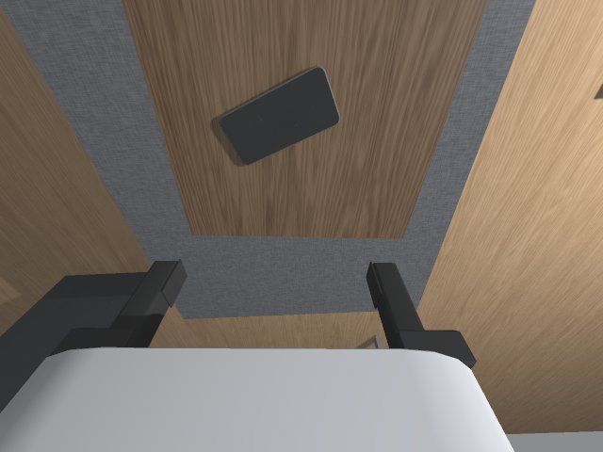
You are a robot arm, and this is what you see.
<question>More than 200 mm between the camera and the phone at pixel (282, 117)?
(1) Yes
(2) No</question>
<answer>(1)</answer>
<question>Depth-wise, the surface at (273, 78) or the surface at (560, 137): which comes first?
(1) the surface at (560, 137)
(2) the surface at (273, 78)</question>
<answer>(2)</answer>
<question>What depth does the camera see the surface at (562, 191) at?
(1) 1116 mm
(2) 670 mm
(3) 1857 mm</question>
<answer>(1)</answer>
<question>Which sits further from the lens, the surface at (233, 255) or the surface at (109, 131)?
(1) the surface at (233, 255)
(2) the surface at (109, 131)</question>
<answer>(1)</answer>
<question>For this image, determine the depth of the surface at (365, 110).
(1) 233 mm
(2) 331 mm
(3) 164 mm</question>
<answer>(2)</answer>
